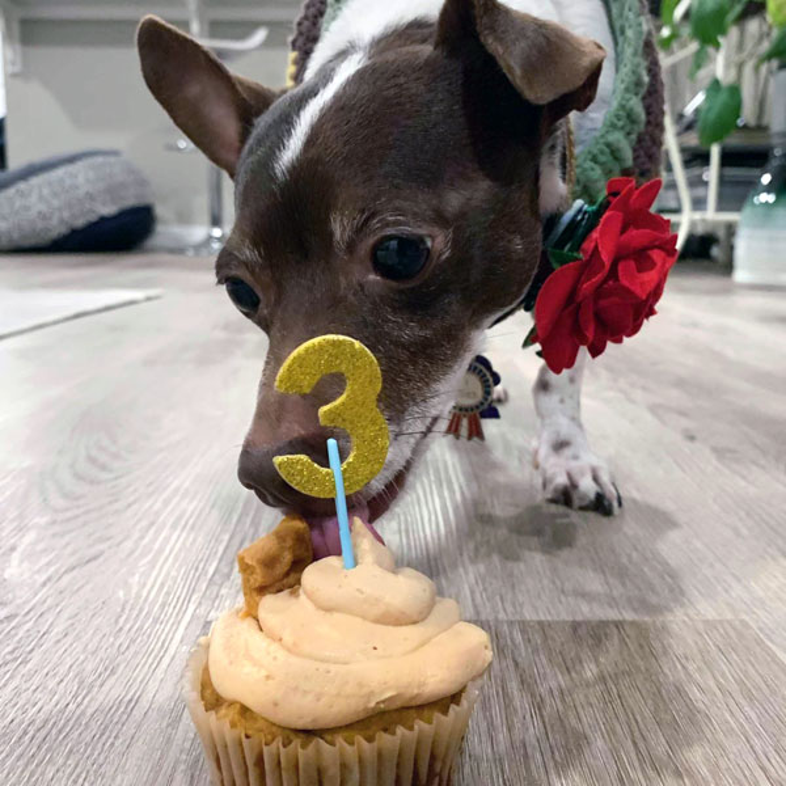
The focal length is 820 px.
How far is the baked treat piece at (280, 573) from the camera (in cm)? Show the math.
Edge pixels: (301, 520), (247, 614)
True size ≈ 2.6 cm
Apparent size = √((301 − 247)² + (614 − 520)²) = 108 px
Distance = focal length × true size / apparent size = 820 × 2.6 / 108 = 19.7 cm
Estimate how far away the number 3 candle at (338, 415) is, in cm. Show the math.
Edge pixels: (329, 335), (330, 499)
True size ≈ 4.1 cm
Apparent size = √((330 − 329)² + (499 − 335)²) = 164 px
Distance = focal length × true size / apparent size = 820 × 4.1 / 164 = 20.5 cm
